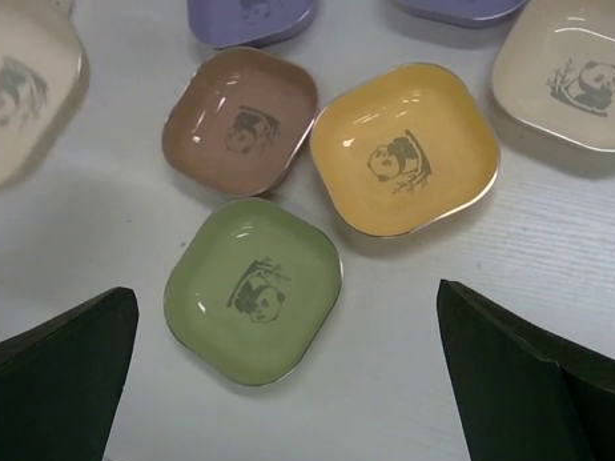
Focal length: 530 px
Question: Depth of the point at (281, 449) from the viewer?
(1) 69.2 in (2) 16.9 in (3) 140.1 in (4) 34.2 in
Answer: 2

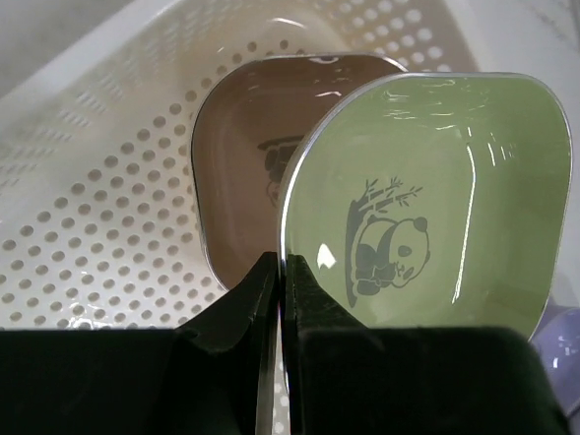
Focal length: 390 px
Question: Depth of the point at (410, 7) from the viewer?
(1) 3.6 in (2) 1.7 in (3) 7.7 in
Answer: 3

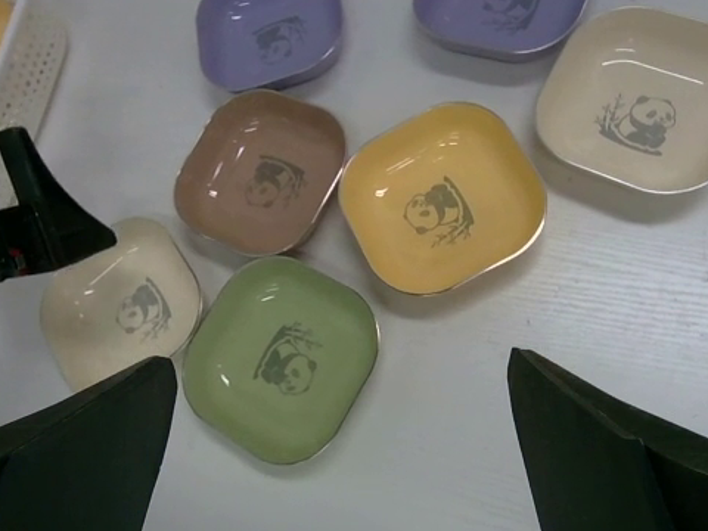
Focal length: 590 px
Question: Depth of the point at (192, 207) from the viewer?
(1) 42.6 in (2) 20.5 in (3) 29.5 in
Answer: 2

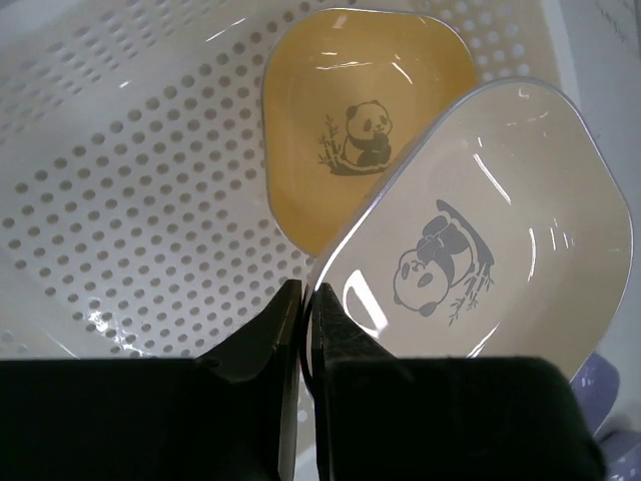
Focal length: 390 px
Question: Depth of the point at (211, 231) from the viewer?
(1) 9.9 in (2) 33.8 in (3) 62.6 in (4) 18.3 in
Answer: 1

